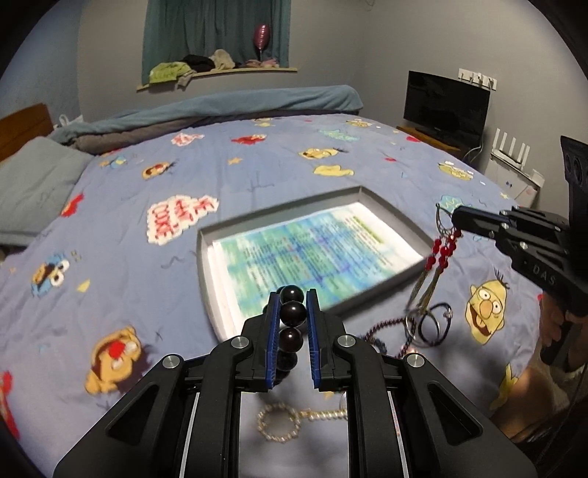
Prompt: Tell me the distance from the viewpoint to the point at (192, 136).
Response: 81.1 centimetres

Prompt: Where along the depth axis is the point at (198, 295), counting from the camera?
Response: 26.0 centimetres

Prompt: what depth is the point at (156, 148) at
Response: 71.8 centimetres

